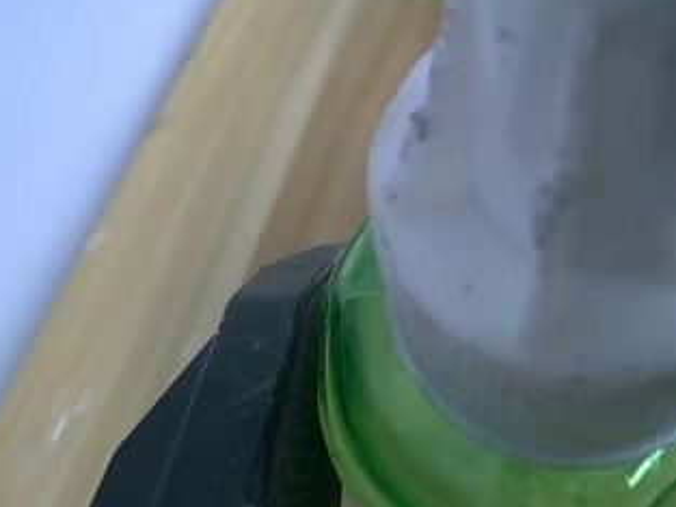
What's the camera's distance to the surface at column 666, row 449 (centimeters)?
6 cm
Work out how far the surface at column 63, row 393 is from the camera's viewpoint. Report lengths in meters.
0.26 m
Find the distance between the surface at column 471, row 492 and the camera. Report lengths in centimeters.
7 cm
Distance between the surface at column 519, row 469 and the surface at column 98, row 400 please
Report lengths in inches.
8 in
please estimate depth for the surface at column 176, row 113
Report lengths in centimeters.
32 cm
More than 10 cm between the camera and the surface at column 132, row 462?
no
